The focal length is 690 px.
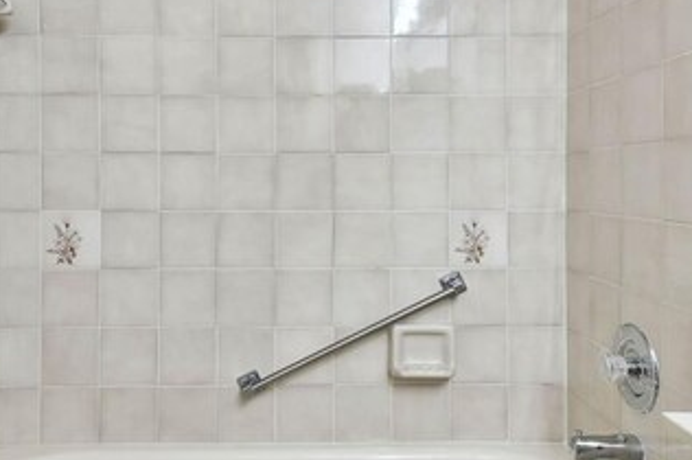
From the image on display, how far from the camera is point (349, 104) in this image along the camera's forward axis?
177cm

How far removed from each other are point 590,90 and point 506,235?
16.6 inches

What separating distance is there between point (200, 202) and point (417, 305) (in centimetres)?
62

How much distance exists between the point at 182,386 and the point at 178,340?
0.39ft

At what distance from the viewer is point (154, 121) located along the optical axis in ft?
5.71

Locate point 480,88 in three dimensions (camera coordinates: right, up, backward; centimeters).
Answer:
(35, 37, -179)

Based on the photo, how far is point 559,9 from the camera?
5.88 feet

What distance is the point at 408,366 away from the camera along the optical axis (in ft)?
5.97

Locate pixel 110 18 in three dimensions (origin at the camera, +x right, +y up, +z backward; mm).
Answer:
(-612, 549, -1706)

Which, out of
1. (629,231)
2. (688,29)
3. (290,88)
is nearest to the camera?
(688,29)

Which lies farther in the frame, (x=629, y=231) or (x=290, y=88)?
(x=290, y=88)

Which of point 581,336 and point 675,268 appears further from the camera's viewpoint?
point 581,336

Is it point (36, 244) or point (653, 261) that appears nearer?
point (653, 261)

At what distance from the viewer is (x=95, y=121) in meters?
1.73

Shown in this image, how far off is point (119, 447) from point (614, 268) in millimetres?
1279

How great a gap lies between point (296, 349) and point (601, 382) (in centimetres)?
73

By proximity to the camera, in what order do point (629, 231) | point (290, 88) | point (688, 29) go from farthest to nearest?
1. point (290, 88)
2. point (629, 231)
3. point (688, 29)

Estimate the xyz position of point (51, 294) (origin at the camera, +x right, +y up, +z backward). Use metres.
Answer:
(-0.77, -0.16, -1.77)

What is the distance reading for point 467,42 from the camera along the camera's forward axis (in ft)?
5.83

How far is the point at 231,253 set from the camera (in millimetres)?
1792

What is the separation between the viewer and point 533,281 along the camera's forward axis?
185cm

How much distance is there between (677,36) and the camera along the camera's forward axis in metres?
1.26

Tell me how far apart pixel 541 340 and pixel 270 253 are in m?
0.74
